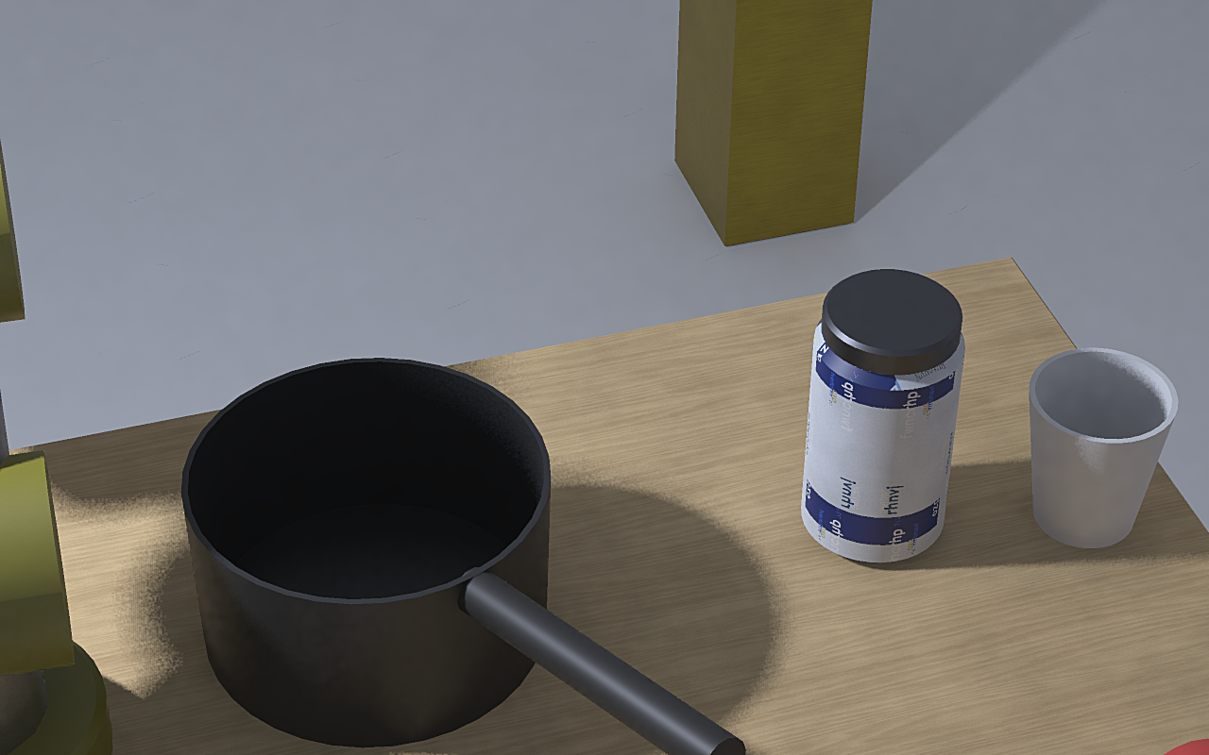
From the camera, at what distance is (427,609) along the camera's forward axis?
1194 millimetres

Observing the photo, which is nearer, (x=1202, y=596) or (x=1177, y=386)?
(x=1202, y=596)

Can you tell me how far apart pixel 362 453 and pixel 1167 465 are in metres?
1.324

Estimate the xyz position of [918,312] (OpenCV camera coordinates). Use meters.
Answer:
(0.148, -0.031, 1.276)

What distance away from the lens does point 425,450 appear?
1341 mm

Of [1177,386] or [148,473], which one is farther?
[1177,386]

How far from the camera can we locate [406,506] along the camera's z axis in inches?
53.77

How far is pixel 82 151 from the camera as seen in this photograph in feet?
9.427

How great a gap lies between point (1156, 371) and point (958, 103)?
1655 mm

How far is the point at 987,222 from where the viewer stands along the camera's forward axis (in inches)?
109.91

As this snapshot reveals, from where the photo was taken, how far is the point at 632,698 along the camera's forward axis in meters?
1.114

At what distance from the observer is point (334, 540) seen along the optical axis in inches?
52.99

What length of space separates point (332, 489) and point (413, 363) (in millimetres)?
89

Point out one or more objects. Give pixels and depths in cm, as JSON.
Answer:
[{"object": "cup", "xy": [1089, 470], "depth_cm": 131.0}]

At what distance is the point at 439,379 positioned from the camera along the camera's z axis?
1.310 metres

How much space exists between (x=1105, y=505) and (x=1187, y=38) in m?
1.841

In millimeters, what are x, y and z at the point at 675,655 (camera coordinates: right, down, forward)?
(34, 133, 1293)
